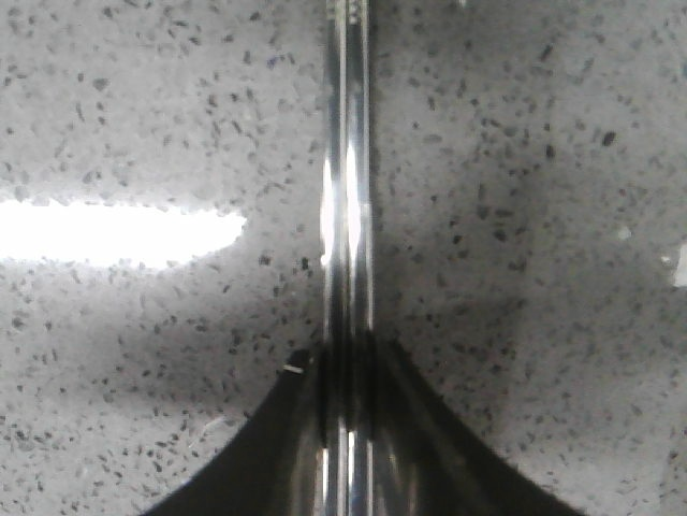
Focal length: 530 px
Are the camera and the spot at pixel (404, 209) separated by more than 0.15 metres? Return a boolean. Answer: false
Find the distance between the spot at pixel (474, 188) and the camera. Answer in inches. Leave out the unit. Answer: 4.6
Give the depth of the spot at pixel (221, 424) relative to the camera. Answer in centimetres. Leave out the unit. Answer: 12.6
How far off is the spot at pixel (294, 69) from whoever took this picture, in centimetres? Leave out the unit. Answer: 10.8
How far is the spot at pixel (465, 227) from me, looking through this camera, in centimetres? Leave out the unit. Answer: 11.9
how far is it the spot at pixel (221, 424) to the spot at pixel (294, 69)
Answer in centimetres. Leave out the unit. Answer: 8.2
